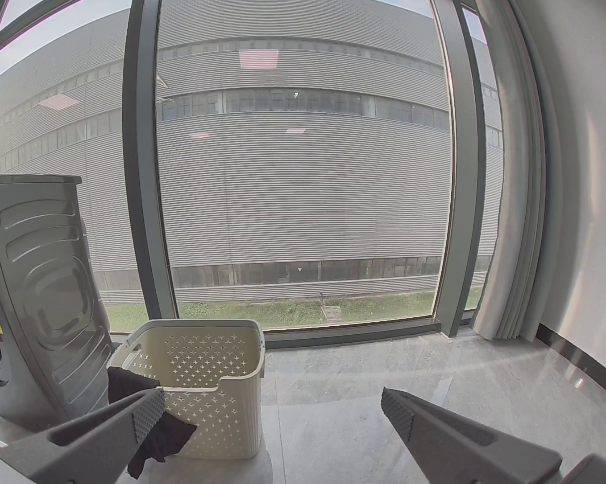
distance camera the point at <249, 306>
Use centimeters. 104.5cm
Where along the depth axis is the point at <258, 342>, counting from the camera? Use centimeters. 58.5cm
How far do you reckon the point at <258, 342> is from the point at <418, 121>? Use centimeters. 118.6cm
